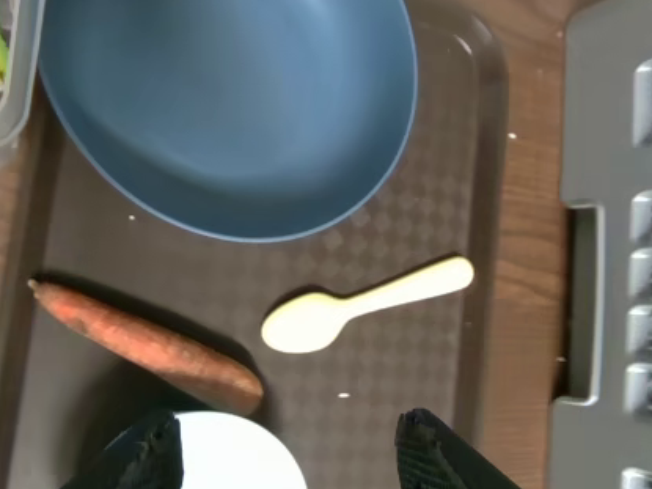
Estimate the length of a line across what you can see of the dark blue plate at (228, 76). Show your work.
Actual span: about 19.2 cm
Edge pixels: (55, 106), (413, 106)
Apparent span = 413 - 55 = 358 px
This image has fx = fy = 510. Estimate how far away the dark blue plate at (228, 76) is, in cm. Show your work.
Depth = focal length * actual span / apparent span = 510 * 19.2 / 358 = 27.4 cm
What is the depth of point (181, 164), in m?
0.289
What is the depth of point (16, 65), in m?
0.174
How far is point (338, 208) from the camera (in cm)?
28.3
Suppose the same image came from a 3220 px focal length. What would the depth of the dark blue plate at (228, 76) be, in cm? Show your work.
Depth = focal length * actual span / apparent span = 3220 * 19.2 / 358 = 172.7 cm
